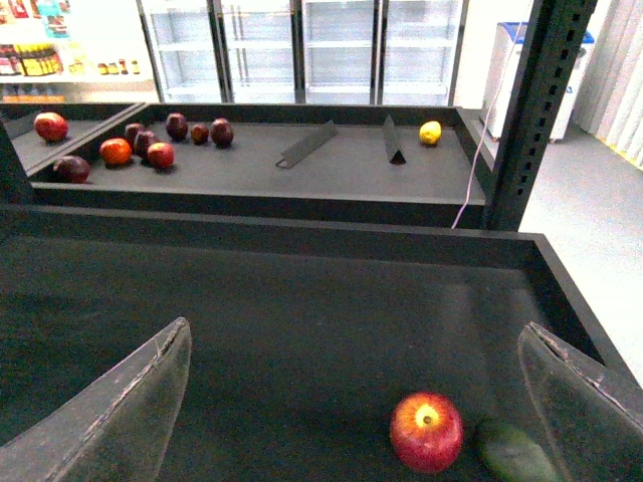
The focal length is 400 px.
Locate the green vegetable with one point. (512,454)
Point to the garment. Not in view.
